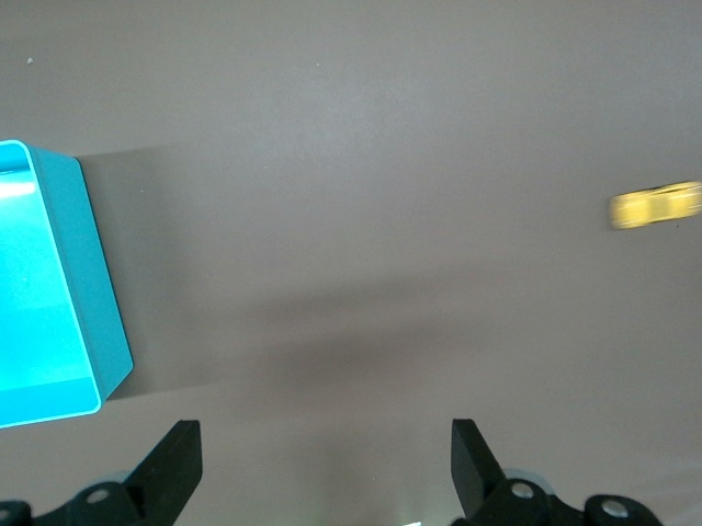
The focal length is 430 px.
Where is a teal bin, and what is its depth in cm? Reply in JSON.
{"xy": [64, 350], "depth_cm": 60.2}
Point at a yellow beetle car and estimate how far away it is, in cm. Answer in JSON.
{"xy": [674, 202], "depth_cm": 58.1}
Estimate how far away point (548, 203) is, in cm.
58.0
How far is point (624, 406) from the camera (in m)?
0.644
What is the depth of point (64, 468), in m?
0.641
